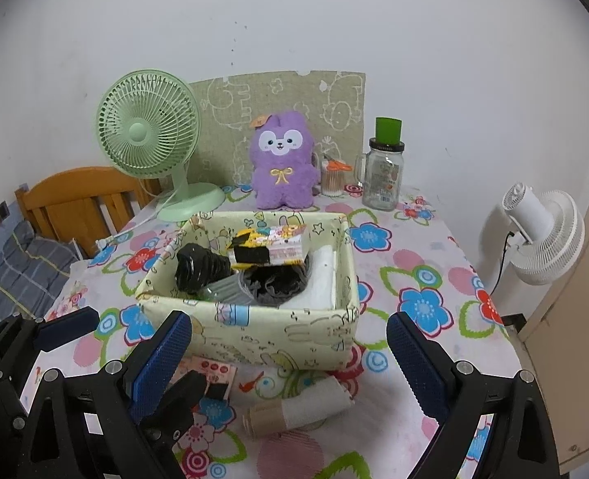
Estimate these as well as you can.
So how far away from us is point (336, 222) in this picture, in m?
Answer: approx. 0.298 metres
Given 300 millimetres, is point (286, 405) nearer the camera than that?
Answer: yes
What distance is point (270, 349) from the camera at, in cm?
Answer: approx. 20.7 centimetres
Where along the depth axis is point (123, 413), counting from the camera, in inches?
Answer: approx. 1.8 inches
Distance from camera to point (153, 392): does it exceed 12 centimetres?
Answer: no
